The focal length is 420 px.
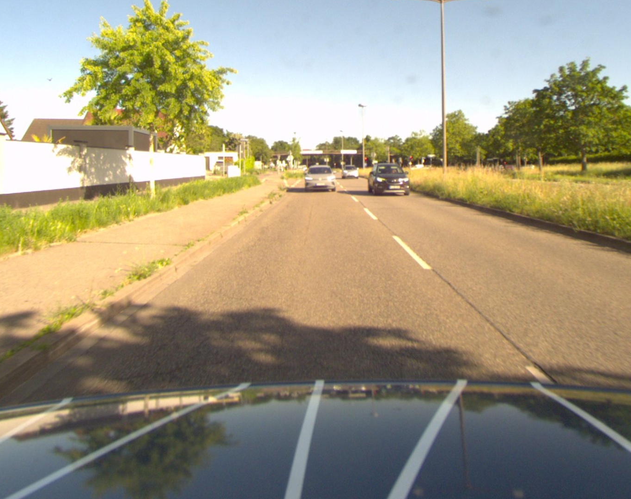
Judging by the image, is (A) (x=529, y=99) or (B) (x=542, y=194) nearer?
(B) (x=542, y=194)

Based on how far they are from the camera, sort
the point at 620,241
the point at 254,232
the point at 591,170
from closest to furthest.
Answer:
the point at 620,241 → the point at 254,232 → the point at 591,170

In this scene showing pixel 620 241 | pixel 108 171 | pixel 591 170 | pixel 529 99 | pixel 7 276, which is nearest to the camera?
pixel 7 276

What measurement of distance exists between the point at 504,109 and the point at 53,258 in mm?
67055

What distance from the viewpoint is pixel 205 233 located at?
992cm

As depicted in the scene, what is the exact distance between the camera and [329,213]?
48.8 feet

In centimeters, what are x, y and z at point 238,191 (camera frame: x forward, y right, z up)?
(2333, -430, 323)

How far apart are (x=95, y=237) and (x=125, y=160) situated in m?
10.8

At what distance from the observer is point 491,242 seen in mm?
9013

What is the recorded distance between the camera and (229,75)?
1352 cm

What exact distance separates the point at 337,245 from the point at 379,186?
44.5 ft

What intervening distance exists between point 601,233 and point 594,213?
1.20m

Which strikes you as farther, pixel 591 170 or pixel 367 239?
pixel 591 170

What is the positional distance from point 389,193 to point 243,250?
15810mm

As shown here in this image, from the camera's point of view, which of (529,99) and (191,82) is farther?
(529,99)

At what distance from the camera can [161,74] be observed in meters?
13.6

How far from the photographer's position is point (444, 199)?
17824mm

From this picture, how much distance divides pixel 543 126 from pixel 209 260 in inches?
1796

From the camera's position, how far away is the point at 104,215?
9866mm

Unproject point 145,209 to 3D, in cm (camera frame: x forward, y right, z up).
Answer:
(1228, -494, 118)

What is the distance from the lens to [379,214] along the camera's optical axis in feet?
46.4

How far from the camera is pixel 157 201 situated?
40.6ft

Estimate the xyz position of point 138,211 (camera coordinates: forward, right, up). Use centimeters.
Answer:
(1144, -479, 105)
